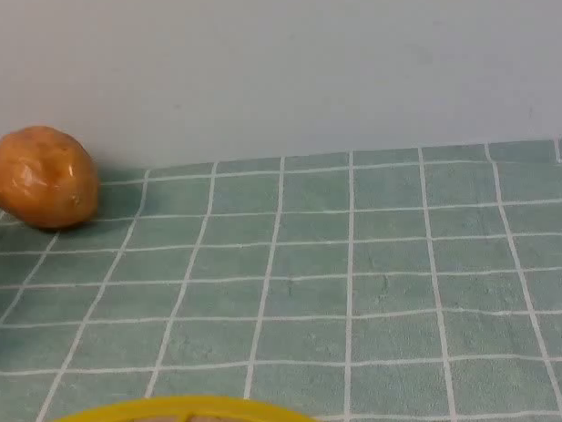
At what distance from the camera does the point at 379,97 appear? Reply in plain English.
Looks like 561mm.

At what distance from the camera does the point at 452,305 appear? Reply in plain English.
Looks like 419mm.

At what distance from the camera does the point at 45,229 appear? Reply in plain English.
Looks like 541mm.

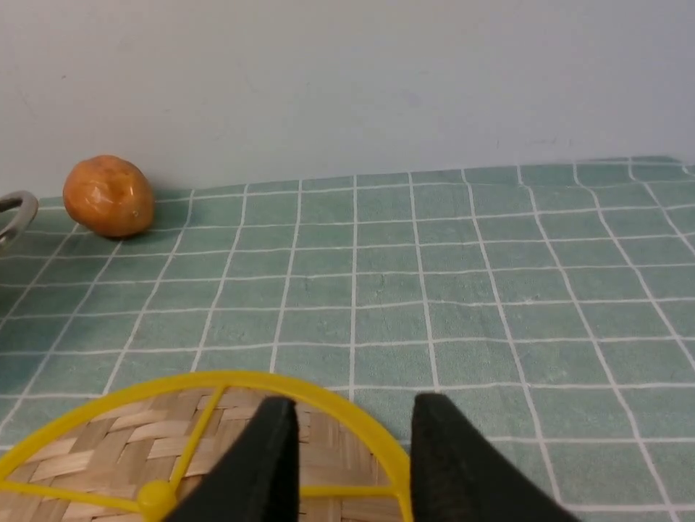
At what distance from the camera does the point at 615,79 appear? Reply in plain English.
Looks like 530mm.

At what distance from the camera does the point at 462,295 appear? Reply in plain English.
Looks like 425mm.

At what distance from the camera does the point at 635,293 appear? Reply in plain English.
Looks like 413mm.

